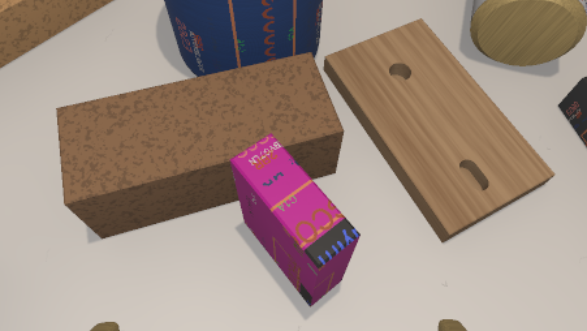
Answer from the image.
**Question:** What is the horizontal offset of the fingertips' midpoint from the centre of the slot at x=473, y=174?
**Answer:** 11 centimeters

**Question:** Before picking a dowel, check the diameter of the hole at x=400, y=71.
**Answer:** 1 centimeter

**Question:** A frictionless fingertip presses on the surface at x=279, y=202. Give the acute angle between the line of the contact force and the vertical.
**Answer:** 1 deg

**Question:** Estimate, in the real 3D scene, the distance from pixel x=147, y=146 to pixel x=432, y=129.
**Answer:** 12 centimeters

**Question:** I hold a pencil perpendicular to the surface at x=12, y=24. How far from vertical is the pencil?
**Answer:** 90 deg

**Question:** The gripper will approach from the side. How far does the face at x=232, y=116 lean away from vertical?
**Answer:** 90 deg

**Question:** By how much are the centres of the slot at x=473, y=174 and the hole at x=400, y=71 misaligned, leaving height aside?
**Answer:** 6 centimeters

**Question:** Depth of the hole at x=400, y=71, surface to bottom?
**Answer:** 1 centimeter

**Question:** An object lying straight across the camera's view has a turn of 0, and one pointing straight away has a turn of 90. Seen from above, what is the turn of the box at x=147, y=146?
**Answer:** 17 deg

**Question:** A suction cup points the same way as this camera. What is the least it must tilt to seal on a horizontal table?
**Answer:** 27 deg

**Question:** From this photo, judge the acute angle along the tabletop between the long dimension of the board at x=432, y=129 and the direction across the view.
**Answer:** 62 deg

